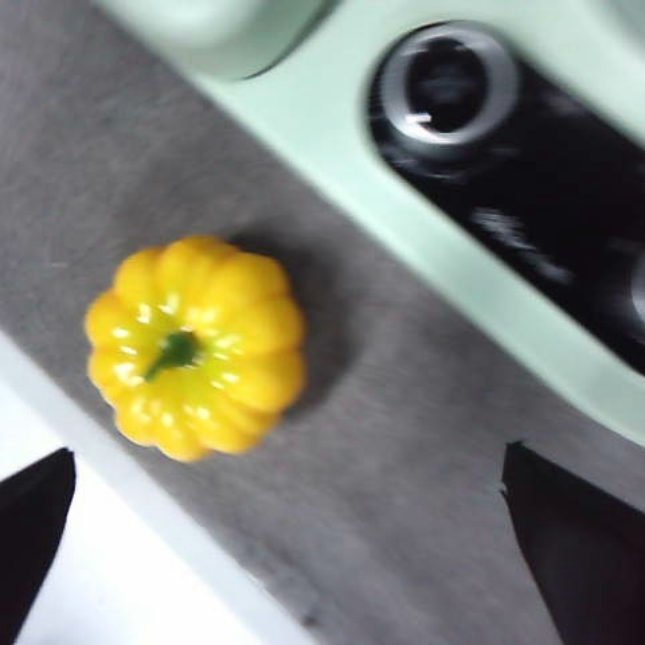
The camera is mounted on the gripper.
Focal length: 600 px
What's the forward offset of the pumpkin @ (199,347) from the fingertips along the tool axis (cm)?
=> 9 centimeters
Which way is the pumpkin @ (199,347) from the gripper, left or right?
=> left
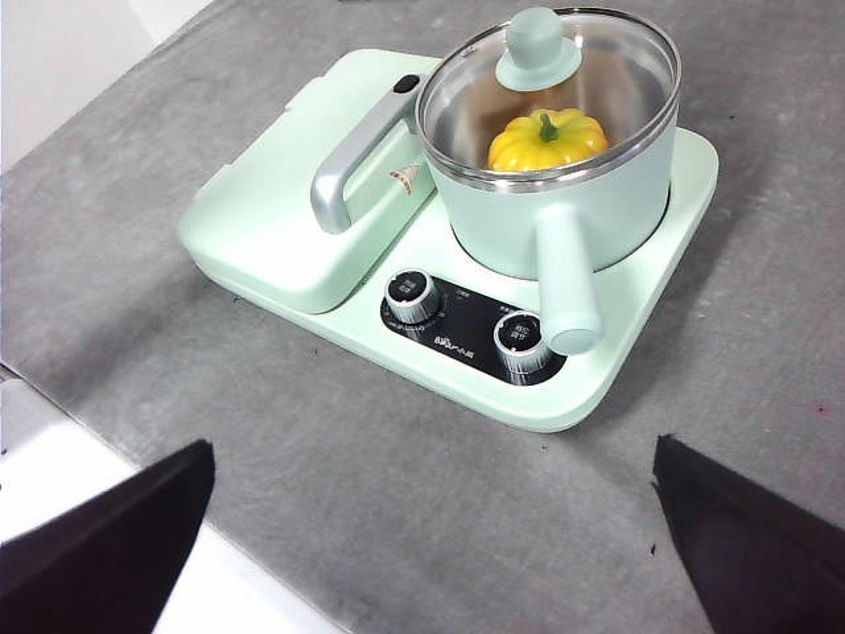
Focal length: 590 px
What's the forward offset of the steamer from the fingertips along the tool axis (cm)?
=> 23 centimeters
Which way is the steamer from the gripper, left or right?
=> right
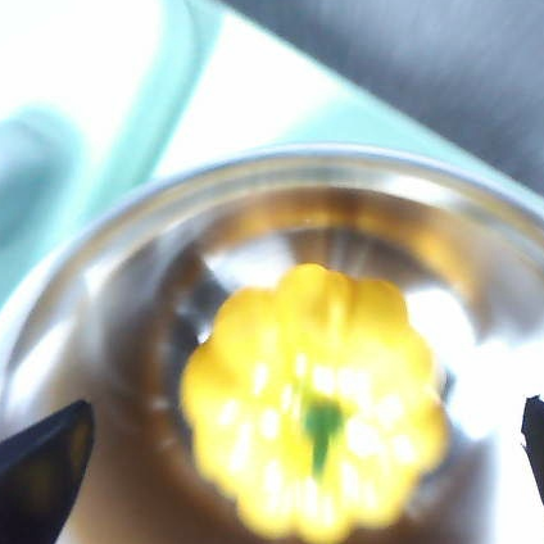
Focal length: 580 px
What's the forward offset of the pumpkin @ (316,416) from the fingertips along the tool axis (cm)?
=> 3 centimeters
Which way is the small steamer @ (116,306) from the gripper, left or right?
=> left
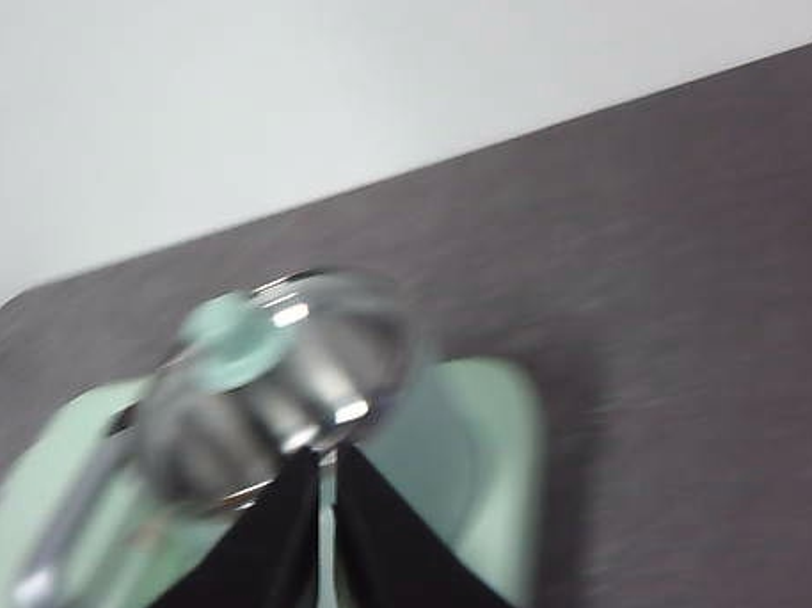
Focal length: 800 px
What's the forward offset of the lid @ (274,386) from the fingertips along the tool axis (cm)?
=> 23 centimeters
Which way is the lid @ (274,386) from the gripper, left or right?
=> left
